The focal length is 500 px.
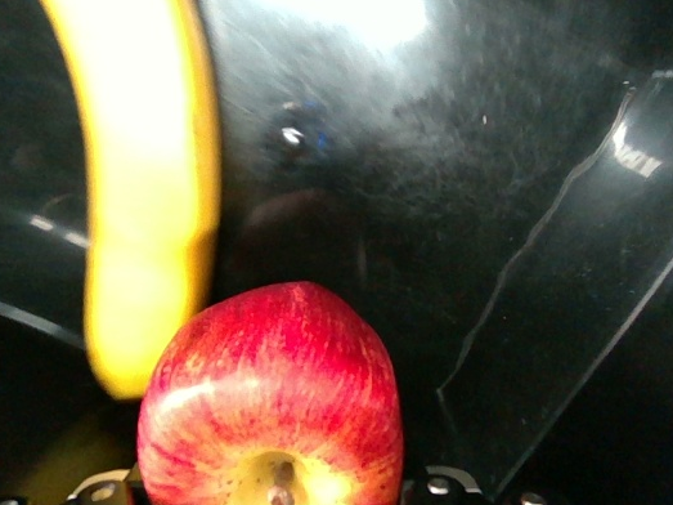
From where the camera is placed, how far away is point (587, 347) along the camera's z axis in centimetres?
20.6

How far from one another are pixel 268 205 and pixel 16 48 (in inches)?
3.92

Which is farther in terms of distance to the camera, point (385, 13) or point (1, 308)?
point (1, 308)

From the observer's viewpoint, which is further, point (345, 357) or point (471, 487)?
point (471, 487)

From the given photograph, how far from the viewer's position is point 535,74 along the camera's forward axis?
17.1 centimetres

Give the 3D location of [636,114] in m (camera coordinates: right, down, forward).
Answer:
(0.105, -0.048, 0.176)

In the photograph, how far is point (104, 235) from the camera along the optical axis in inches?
5.88

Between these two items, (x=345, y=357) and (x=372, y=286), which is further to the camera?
(x=372, y=286)

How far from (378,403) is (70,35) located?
0.405 feet

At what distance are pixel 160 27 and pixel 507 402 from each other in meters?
0.191

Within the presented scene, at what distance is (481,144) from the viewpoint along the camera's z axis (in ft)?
0.585

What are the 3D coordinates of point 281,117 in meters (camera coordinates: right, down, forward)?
(-0.019, -0.047, 0.173)

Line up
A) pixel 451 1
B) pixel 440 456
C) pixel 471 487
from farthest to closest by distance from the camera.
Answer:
pixel 440 456, pixel 451 1, pixel 471 487

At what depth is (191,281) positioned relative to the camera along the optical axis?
15.8 centimetres

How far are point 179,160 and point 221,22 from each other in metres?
0.054

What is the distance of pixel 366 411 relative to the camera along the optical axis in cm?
10.1

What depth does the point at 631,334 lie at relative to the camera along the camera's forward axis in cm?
19.4

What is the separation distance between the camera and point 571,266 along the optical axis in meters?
0.194

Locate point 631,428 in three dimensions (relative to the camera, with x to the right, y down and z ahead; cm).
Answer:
(10.7, 6.4, 18.4)

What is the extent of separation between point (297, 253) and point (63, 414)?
9.8cm

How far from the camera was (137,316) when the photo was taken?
0.159 metres

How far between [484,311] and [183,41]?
0.474 ft

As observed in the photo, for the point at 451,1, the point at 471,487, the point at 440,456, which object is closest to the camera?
the point at 471,487
